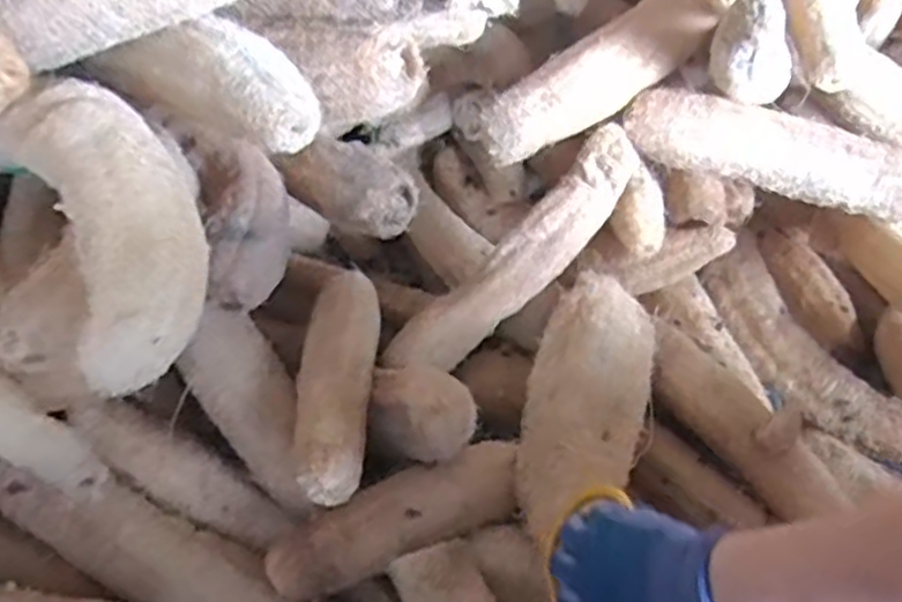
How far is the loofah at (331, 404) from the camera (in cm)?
67.0
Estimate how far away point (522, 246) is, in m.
0.719
